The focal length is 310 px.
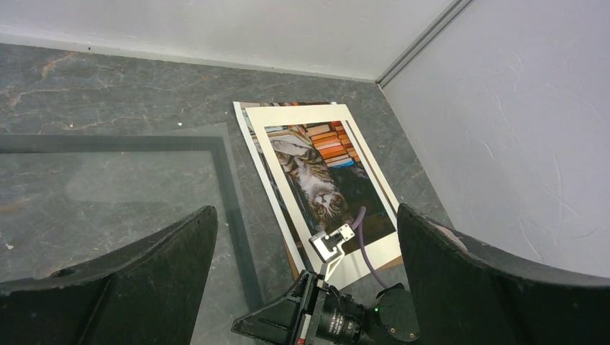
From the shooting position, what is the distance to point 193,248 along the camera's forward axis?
118 mm

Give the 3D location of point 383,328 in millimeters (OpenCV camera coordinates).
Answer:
(80, 169, 337)

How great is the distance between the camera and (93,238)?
40.9cm

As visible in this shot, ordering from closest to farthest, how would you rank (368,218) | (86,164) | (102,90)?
(86,164)
(102,90)
(368,218)

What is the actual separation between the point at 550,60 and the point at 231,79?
68.9cm

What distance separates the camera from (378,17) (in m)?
0.754

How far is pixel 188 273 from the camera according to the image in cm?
11.2

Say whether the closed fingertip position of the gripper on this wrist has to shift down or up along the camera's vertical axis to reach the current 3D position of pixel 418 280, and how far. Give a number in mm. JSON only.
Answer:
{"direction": "down", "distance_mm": 23}

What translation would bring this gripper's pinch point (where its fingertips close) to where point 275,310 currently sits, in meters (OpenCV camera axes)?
(-0.042, 0.158, 0.248)

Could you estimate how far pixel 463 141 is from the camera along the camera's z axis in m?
0.827

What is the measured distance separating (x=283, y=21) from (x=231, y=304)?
561 millimetres

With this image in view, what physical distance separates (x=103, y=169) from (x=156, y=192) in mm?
79

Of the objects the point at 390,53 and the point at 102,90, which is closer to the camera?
the point at 102,90

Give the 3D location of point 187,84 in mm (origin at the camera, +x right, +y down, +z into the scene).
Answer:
(-240, -174, 605)

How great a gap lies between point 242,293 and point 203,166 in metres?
0.223

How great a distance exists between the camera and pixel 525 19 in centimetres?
69.0

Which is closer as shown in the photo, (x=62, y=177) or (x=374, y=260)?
(x=62, y=177)

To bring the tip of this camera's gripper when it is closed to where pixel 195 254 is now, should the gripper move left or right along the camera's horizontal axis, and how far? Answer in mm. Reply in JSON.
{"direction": "left", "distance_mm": 42}

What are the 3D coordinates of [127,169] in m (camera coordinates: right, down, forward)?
(-0.280, -0.005, 0.474)

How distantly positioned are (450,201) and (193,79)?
72.6cm

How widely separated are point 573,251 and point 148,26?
973 millimetres

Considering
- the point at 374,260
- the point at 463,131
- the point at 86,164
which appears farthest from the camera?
the point at 463,131

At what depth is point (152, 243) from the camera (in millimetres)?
97

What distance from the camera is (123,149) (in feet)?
1.592

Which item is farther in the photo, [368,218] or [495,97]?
[495,97]

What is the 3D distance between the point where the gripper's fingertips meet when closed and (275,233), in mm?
416

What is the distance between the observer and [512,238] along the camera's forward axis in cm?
75.5
